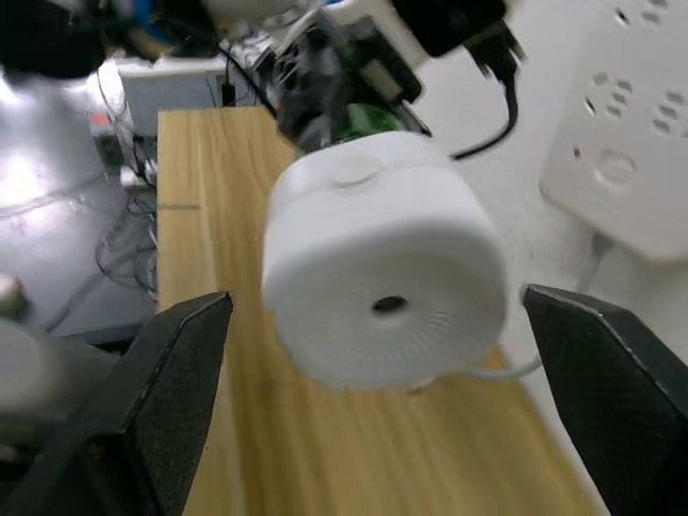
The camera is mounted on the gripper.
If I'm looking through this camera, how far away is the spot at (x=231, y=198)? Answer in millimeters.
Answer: around 522mm
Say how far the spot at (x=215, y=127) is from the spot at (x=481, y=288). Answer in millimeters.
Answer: around 618mm
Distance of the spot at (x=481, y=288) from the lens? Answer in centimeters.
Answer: around 10.1cm
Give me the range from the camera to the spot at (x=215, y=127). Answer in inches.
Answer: around 25.1in
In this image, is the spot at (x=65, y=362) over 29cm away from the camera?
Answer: yep
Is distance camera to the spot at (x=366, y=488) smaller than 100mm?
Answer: nope
